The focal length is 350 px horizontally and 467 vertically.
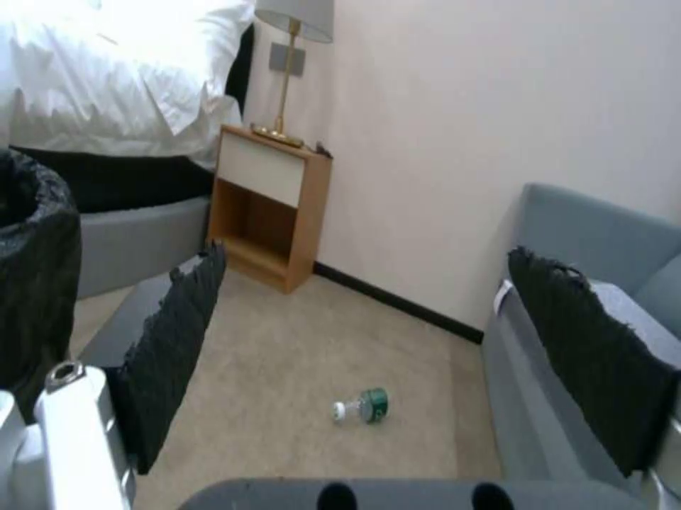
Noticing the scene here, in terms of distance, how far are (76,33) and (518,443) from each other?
4.257ft

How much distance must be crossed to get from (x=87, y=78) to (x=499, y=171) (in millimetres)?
1443

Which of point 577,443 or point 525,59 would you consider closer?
point 577,443

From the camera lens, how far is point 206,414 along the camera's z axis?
78.8 centimetres

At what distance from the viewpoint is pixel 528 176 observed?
1428 mm

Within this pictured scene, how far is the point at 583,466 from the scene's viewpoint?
0.507 metres

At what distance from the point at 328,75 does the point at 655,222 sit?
1.339 meters

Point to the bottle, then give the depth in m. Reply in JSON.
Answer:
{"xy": [363, 406], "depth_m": 0.899}

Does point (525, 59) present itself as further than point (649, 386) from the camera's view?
Yes

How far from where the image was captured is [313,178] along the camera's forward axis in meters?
1.436

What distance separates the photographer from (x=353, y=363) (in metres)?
1.142

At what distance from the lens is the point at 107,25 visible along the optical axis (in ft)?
3.643

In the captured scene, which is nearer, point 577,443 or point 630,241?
point 577,443

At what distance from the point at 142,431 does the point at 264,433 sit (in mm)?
779

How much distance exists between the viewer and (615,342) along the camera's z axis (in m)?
0.078

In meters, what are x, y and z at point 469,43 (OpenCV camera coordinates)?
(0.532, -0.662, 1.432)

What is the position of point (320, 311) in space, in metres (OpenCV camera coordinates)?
(-0.084, 0.169, 1.388)

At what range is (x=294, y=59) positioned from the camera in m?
1.643
